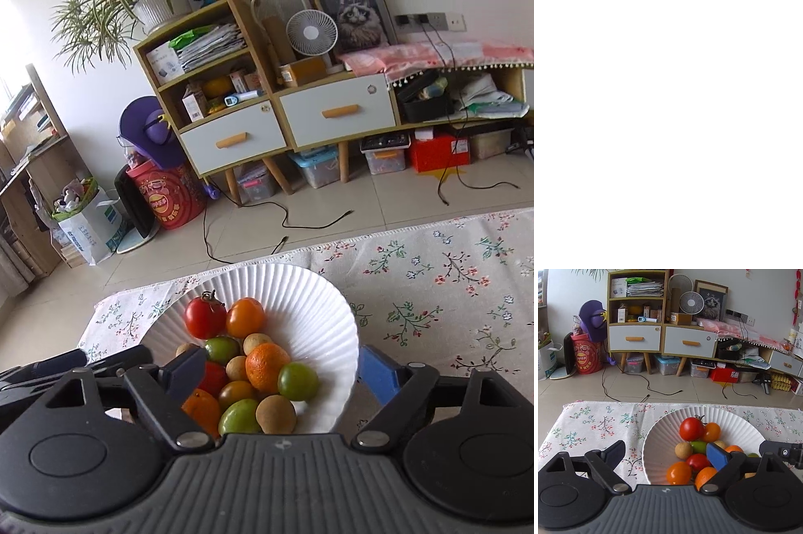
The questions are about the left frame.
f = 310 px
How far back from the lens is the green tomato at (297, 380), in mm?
185 mm

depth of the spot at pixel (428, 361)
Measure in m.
0.205 m

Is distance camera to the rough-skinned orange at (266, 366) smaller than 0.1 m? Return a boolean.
false

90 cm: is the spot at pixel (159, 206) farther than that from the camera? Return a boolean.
true

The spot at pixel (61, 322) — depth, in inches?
48.0 in

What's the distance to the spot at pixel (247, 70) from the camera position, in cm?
102.7 cm

